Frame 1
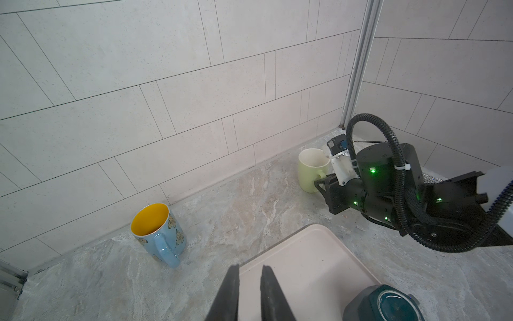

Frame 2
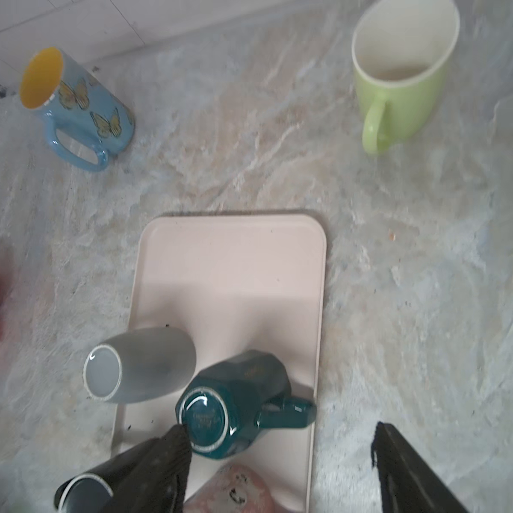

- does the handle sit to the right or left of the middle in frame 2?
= right
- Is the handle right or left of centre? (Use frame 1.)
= left
